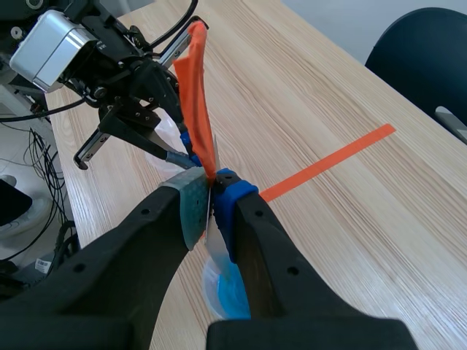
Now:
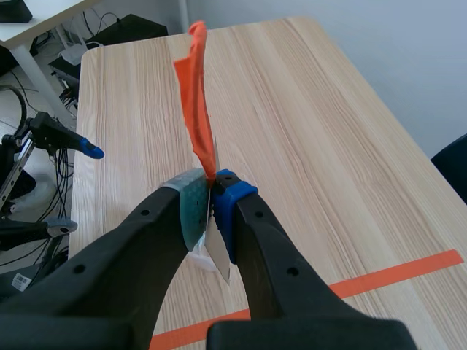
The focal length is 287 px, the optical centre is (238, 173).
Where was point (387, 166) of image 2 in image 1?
[323, 76]
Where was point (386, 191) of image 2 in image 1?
[325, 95]
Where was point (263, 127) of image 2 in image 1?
[211, 74]
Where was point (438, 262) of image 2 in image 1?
[376, 135]
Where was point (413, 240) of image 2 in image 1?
[353, 125]
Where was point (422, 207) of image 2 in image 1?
[357, 99]
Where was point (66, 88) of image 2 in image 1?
[33, 103]
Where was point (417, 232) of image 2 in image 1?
[355, 119]
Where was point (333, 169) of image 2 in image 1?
[278, 90]
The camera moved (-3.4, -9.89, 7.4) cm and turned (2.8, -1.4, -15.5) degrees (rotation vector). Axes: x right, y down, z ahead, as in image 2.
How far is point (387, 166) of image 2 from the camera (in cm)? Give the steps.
Same point in image 1: (323, 76)
Lens distortion: small
Without the rotation = (323, 76) rotated by (-2.8, 1.4, 15.5) degrees = (350, 117)
Parallax in y = 117 - 166 = -49 px
Pixels from centre = 117 - 173 = -56 px
Depth = (focal length * move down - pixels from centre * move ahead) / parallax = (287 * (-9.89) - (-56) * 7.4) / (-49) = (-2838.43 - (-414.4)) / (-49) = -2424.03 / (-49) = 49.5 cm
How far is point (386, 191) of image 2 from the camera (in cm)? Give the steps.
Same point in image 1: (325, 95)
Lens distortion: small
Without the rotation = (325, 95) rotated by (-2.8, 1.4, 15.5) degrees = (348, 136)
Parallax in y = 136 - 191 = -55 px
Pixels from centre = 136 - 173 = -37 px
Depth = (focal length * move down - pixels from centre * move ahead) / parallax = (287 * (-9.89) - (-37) * 7.4) / (-55) = (-2838.43 - (-273.8)) / (-55) = -2564.63 / (-55) = 46.6 cm
